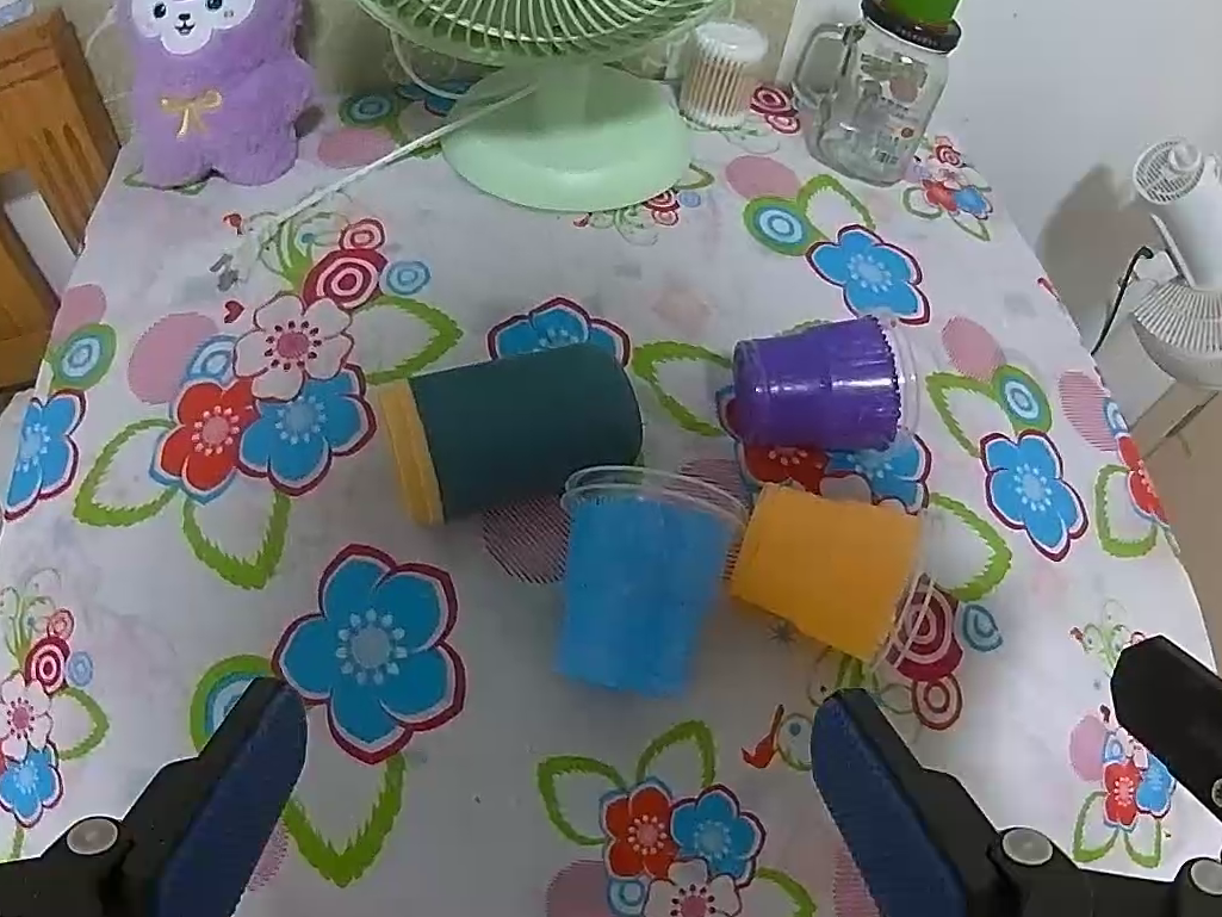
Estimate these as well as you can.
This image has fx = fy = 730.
**Suppose you tipped the photo onto its side so its top edge faced right. Which of the blue cup at x=634, y=582 or the purple plush would sit nearer the right edge?**
The purple plush

**In pixel coordinates, is x of the purple plush minus x of the purple cup at x=819, y=385 positive or negative?**
Negative

**To slide the purple plush away from the centre of the photo, which side of it should you push on, right or left?**
Right

**Shifting my gaze from the dark teal cup at x=512, y=433 to the orange cup at x=825, y=570 in this shot, do my eyes move right or left?**
Right

